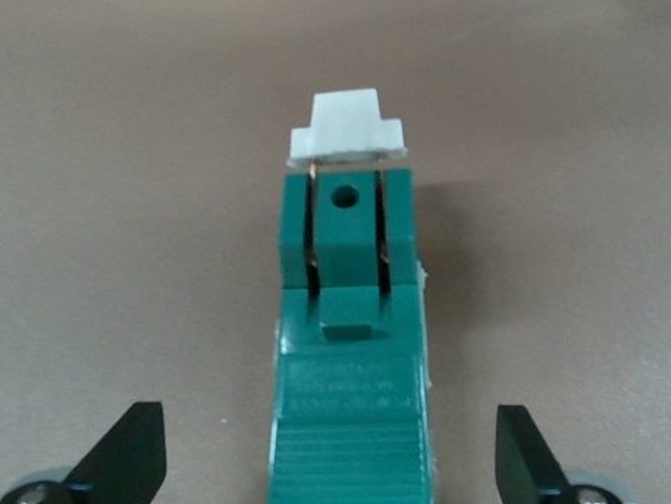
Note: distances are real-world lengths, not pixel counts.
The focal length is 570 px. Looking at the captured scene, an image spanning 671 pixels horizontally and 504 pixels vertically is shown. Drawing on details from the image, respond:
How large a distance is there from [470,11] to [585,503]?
0.251 meters

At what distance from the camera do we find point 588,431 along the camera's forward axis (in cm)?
17.7

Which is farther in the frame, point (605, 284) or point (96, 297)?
point (96, 297)

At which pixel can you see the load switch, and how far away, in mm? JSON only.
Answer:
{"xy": [348, 362], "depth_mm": 167}

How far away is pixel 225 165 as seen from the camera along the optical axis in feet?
0.822

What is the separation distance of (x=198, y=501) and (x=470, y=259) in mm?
123

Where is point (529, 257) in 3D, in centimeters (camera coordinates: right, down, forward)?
(7.3, 0.2, 21.0)

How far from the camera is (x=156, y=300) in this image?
0.220 meters

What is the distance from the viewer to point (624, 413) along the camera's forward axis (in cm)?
17.8

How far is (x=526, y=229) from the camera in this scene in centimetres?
21.6

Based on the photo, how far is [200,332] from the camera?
21.1 cm

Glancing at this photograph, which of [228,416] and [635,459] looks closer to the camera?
[635,459]

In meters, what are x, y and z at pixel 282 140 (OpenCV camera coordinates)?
(-0.023, -0.050, 0.254)

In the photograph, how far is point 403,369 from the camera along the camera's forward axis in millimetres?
163

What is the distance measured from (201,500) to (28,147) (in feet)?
0.605

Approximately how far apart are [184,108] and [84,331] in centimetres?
11.4

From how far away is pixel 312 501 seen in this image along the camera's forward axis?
15.0 centimetres

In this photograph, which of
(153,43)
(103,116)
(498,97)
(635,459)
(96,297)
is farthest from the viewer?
(153,43)
